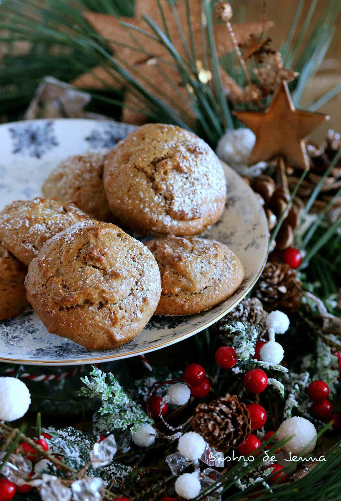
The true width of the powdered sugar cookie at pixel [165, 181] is 6 cm.
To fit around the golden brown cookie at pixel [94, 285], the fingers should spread 6 cm.
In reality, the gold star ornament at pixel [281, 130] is 5 cm wide.
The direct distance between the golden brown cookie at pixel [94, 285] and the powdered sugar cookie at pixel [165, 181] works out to 7 cm.
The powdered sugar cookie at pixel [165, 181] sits 33 cm from the camera.
